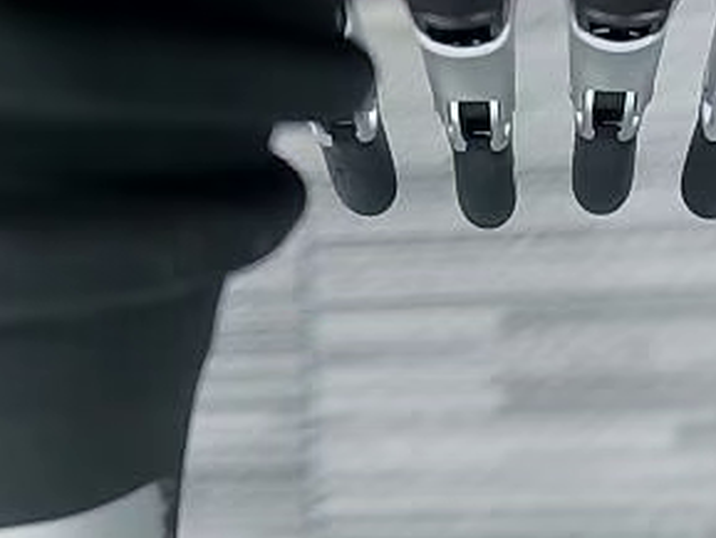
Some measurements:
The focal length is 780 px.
How far back from the lens is the spot at pixel <511, 311>? Round it.
About 62 cm.
I want the one farther from the camera, the spot at pixel <318, 499> or the spot at pixel <353, 107>.
The spot at pixel <318, 499>.
how far away is the spot at pixel <610, 33> from the camera in this shot
Round it.
About 15 cm.
Camera distance of the spot at pixel <387, 348>? Round it.
About 63 cm.
closer one? the spot at pixel <139, 135> / the spot at pixel <588, 283>
The spot at pixel <139, 135>.
What's the length of the vector from the spot at pixel <511, 311> to the spot at pixel <588, 283>? Round it.
About 6 cm.
